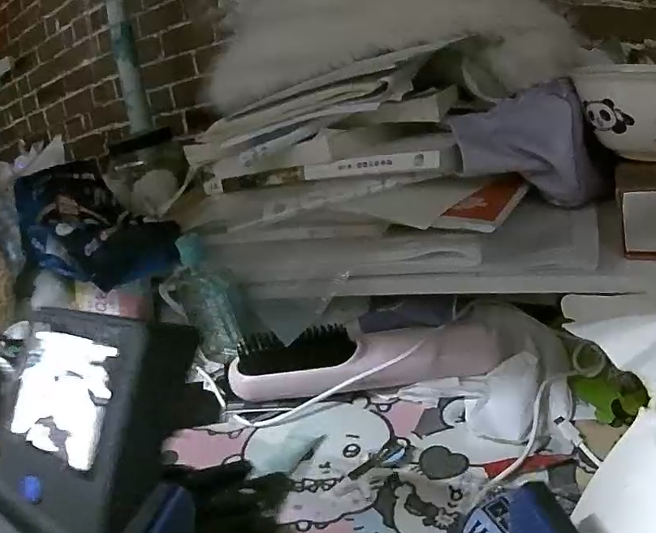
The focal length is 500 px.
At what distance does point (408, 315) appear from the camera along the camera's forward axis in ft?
1.125

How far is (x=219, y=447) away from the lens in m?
0.305

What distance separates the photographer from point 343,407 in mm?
332

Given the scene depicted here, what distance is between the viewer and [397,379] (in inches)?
12.92

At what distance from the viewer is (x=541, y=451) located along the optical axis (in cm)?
27.2

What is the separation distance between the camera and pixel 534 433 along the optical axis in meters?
0.282

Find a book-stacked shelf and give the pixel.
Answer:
(436, 260)

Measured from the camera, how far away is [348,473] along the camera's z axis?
0.897ft

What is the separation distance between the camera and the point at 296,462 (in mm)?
285
